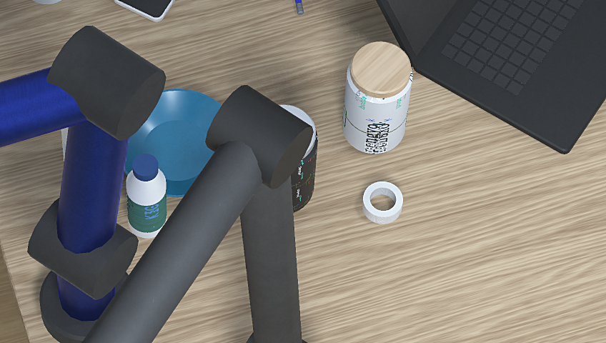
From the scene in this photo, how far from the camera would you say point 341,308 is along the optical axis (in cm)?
316.1

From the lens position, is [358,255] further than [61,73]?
Yes

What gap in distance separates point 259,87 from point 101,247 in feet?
1.405

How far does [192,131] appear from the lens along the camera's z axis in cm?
326.1

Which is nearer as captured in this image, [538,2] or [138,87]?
[138,87]

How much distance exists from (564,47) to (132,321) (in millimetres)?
1116

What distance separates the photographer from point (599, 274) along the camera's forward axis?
3.194 m

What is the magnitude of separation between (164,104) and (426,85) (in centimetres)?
32.8

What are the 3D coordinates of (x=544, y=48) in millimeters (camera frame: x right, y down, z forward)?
(302, -154, 3325)

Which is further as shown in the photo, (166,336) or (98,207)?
(166,336)

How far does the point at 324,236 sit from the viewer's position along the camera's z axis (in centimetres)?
320.5

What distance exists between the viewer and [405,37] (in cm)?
328.1

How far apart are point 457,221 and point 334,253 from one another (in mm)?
156

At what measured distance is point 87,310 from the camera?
10.096 feet

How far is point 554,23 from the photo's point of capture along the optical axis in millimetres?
3343

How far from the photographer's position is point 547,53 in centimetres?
332.3

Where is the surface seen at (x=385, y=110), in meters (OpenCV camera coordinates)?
(0.098, -0.073, 3.159)
